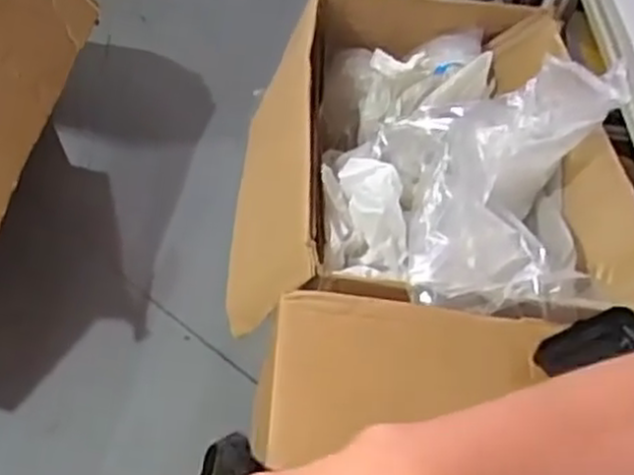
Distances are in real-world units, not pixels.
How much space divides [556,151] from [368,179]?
0.255 metres

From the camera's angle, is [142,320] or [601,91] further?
[142,320]

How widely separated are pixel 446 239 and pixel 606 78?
0.966 ft

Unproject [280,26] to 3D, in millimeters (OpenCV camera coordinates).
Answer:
(-93, -513, 1797)

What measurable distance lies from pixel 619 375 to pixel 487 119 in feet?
2.165

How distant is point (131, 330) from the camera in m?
1.214

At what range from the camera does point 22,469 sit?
3.492 ft

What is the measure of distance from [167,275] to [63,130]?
37.4 centimetres

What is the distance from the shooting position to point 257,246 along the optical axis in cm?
101.9

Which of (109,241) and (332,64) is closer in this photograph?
(332,64)

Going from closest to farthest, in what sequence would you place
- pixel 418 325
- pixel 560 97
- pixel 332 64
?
pixel 418 325 → pixel 560 97 → pixel 332 64

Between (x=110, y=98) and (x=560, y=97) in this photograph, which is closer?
(x=560, y=97)

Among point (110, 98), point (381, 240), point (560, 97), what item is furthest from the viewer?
point (110, 98)

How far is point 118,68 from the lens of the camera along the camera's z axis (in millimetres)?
1548

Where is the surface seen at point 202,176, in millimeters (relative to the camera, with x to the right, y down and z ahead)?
(-235, -124, 1498)

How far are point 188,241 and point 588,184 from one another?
0.716 metres

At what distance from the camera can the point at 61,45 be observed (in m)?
1.149

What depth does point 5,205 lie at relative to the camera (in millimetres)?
993

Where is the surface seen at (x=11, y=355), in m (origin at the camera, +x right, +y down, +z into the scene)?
(-0.515, 0.202, 1.206)

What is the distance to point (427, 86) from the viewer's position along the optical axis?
1.119 meters

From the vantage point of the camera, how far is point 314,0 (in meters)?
1.116

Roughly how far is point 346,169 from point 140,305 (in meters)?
0.495

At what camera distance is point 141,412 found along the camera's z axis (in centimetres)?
116.7
